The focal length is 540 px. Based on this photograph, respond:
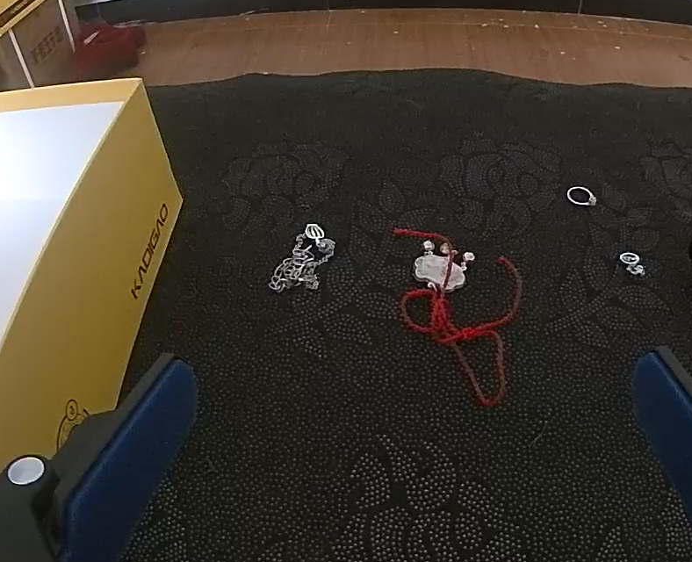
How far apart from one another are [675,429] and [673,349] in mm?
233

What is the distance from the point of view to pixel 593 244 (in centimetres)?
33.1

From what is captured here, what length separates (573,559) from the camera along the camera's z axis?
0.216 m

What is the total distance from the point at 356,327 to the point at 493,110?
0.773ft

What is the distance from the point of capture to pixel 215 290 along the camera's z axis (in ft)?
1.091

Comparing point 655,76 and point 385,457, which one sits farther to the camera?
point 655,76

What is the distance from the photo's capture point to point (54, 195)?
0.384m

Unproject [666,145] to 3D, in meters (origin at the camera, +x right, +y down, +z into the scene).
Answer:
(0.269, -0.108, 0.384)

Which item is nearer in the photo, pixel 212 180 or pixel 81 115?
pixel 81 115

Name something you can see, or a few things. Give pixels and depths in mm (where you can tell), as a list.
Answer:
- small silver ring [630, 260]
- black patterned cloth [407, 556]: 229 mm
- silver chain [301, 262]
- white pendant [437, 271]: 320 mm

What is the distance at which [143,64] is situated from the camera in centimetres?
137.5

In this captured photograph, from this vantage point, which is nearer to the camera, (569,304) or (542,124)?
(569,304)

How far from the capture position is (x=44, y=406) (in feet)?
0.699

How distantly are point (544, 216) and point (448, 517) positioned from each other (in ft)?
0.694

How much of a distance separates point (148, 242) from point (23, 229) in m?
0.139

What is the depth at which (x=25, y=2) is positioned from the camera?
106.0cm

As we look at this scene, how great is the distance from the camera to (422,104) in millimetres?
433

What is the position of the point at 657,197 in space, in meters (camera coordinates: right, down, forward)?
(0.231, -0.057, 0.350)
